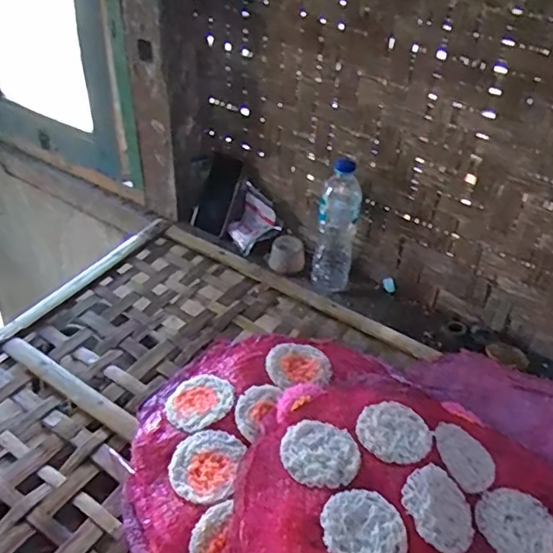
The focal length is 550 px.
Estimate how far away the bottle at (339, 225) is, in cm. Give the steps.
Edges: (347, 157), (325, 292)
True span across the line of sight ~ 22.7 cm
Span in the image = sqrt((347 - 325)**2 + (292 - 157)**2) = 137 px
Depth = focal length * true span / span in the image = 550 * 22.7 / 137 = 91.1 cm
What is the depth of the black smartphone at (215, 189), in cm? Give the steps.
Edges: (230, 155), (205, 231)
True span across the line of sight ~ 15.3 cm
Span in the image = sqrt((230 - 205)**2 + (231 - 155)**2) = 80 px
Depth = focal length * true span / span in the image = 550 * 15.3 / 80 = 105.2 cm
